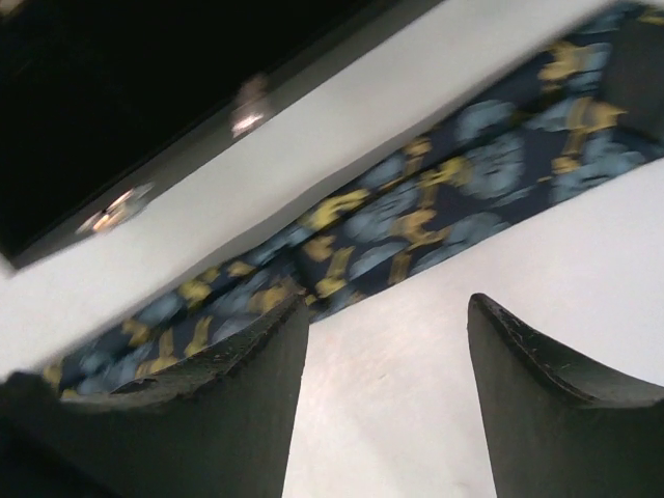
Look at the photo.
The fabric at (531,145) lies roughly 132 mm from the fingertips.
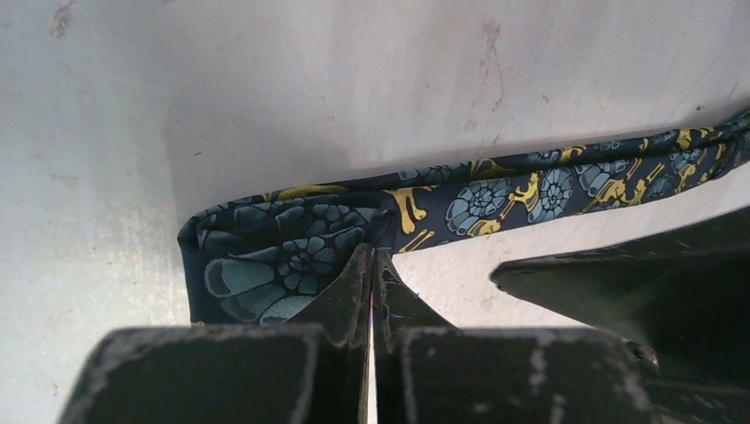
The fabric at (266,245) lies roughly 40 mm from the fingertips.
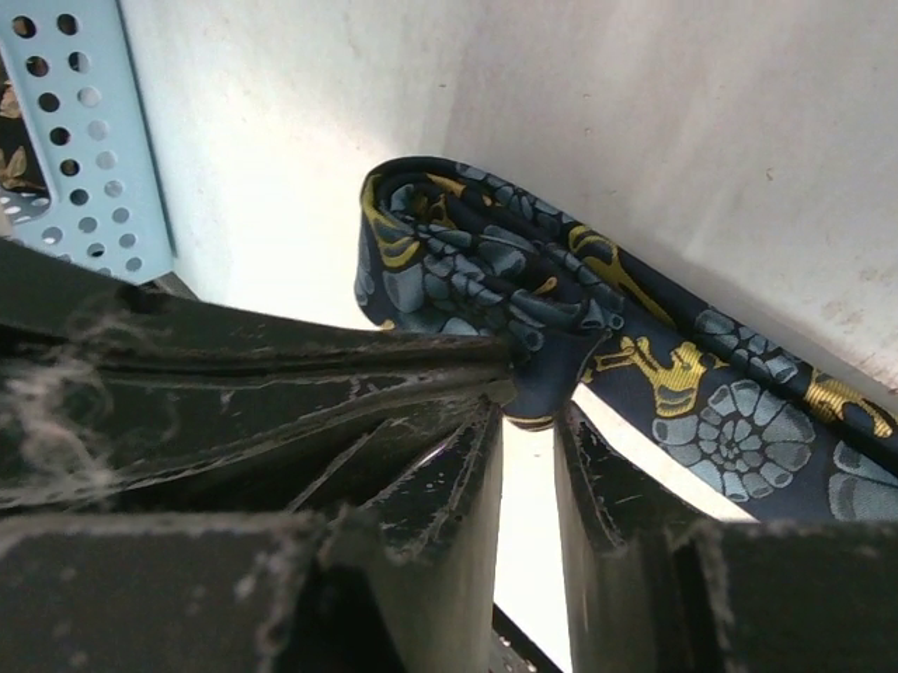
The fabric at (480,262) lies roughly 39 mm from the fingertips.
